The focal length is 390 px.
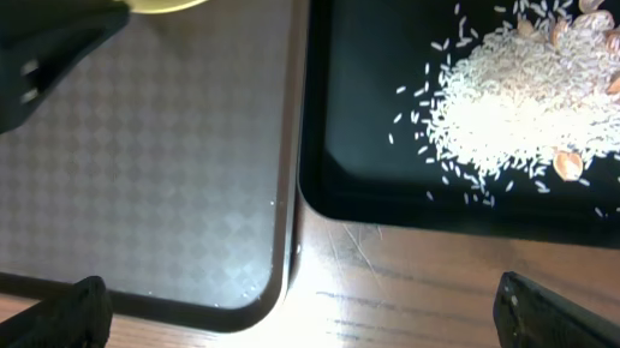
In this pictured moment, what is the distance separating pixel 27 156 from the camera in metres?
0.295

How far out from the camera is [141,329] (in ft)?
0.981

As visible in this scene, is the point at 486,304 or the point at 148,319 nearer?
the point at 486,304

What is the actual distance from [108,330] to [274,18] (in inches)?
8.54

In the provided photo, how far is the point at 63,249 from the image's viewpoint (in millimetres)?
300

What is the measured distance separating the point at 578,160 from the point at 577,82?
0.047m

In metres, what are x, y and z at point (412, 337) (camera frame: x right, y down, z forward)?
(0.070, 0.112, 0.272)

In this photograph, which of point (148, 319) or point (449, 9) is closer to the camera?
point (449, 9)

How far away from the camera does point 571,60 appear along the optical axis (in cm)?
23.3

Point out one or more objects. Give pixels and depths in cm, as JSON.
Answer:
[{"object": "black tray", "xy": [358, 180], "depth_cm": 26.3}, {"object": "brown tray", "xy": [119, 193], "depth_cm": 28.8}]

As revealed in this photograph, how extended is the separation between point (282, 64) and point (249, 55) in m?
0.024

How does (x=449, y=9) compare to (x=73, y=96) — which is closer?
(x=449, y=9)

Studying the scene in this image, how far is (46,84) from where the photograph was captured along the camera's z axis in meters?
0.182

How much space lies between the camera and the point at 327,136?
26.2cm

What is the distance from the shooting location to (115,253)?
0.294 metres

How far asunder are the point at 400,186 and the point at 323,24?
117 millimetres

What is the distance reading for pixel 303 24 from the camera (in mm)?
242

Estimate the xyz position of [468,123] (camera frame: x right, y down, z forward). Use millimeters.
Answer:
(99, -32, 248)
